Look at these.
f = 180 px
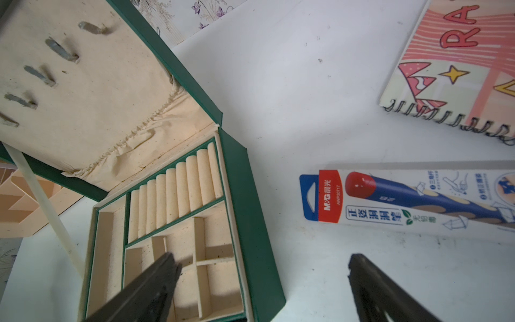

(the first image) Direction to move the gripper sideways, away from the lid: right.
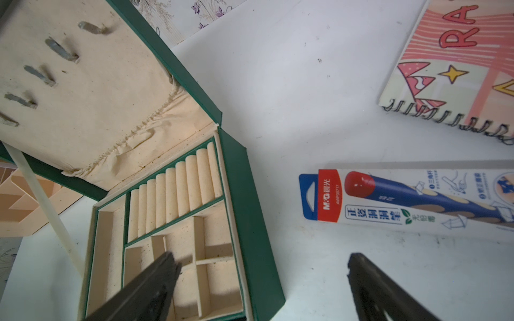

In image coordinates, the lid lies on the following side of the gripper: left.
